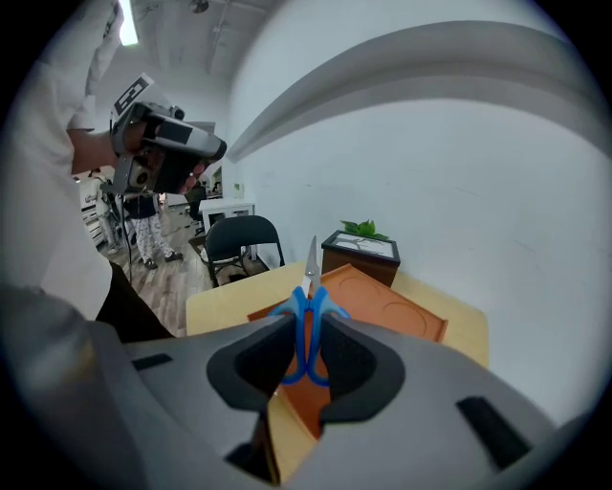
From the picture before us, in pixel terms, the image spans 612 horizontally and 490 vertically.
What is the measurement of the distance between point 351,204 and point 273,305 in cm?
52.1

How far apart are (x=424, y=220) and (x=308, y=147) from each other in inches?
27.46

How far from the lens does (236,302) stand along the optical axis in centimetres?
32.5

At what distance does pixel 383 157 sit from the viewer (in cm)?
44.2

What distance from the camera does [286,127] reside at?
0.858m

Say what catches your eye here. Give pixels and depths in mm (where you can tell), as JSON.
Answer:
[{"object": "container", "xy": [382, 311], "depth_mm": 237}, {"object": "scissors", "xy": [308, 307]}]

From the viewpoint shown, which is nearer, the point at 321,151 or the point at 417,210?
the point at 417,210

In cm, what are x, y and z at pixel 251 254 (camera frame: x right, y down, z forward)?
(-76.5, 13.4, 185.8)

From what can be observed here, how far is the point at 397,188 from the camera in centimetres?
43.7

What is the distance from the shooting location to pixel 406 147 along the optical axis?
14.61 inches

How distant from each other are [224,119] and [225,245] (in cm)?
303.1

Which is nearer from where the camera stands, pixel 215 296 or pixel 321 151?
pixel 215 296

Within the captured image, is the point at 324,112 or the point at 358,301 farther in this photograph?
the point at 324,112

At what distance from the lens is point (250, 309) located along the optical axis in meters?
0.312

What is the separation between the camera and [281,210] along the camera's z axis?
1.120m

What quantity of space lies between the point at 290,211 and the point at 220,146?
35.21 inches

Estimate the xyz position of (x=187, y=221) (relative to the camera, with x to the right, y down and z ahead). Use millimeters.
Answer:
(-3068, -578, 3044)

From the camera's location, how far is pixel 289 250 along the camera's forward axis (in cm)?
114.2
